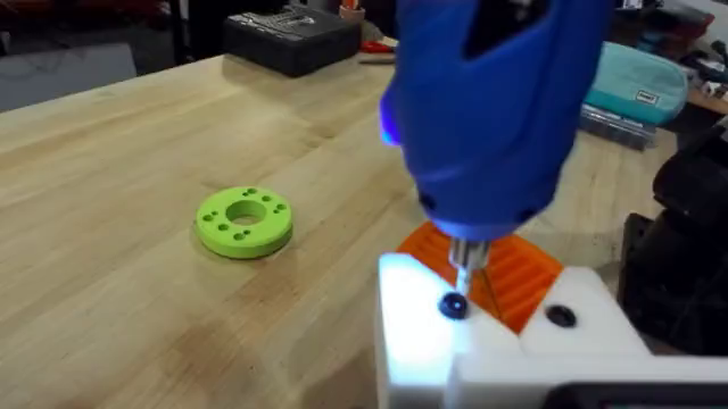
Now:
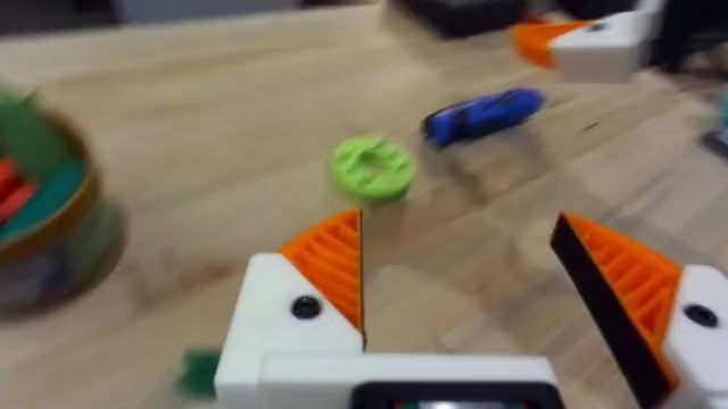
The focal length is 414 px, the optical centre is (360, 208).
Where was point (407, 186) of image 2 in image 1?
[291, 226]
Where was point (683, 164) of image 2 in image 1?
hidden
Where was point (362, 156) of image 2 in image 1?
[232, 208]
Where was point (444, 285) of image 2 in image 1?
[359, 319]
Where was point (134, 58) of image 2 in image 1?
out of view
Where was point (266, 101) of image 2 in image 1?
[103, 180]
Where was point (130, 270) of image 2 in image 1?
out of view
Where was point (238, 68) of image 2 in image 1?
[59, 153]
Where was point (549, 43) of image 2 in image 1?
moved
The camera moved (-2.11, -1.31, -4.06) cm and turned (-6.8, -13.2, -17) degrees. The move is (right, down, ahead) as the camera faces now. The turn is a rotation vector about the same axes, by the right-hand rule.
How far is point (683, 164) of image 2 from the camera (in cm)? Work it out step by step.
In image 1: hidden, so can't triangulate
Depth ≈ 62.8 cm
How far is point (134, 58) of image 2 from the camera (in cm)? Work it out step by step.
In image 1: out of view, so can't triangulate
Depth ≈ 51.3 cm
